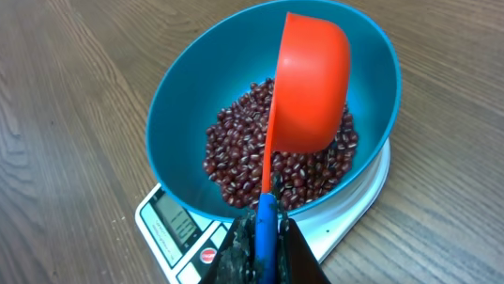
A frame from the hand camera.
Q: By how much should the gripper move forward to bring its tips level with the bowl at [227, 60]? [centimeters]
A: Around 18.7 centimeters forward.
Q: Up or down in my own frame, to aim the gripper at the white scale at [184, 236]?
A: In the end effector's frame, the vertical direction toward the white scale at [184, 236] is down.
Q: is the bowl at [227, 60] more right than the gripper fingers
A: no
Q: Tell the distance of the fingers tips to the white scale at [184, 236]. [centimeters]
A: The fingertips are 18.4 centimeters from the white scale at [184, 236].
